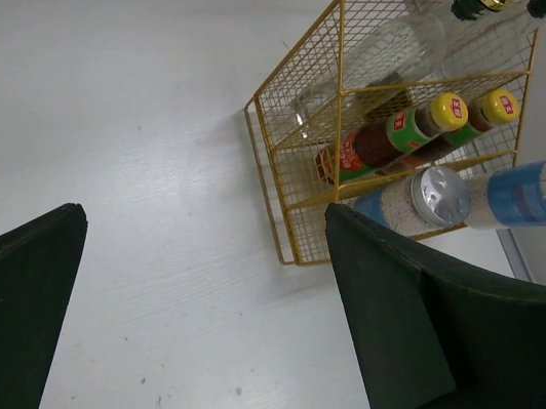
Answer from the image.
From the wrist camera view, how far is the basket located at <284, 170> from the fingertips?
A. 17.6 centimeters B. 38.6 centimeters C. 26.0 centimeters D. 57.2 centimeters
B
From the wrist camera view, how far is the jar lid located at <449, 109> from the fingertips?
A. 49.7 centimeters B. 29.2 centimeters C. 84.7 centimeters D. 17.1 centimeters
B
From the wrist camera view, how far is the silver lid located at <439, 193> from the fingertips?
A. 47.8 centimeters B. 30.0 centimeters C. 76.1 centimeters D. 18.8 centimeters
B
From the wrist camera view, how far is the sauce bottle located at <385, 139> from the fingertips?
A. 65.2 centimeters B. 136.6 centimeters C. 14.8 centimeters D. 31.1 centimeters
D
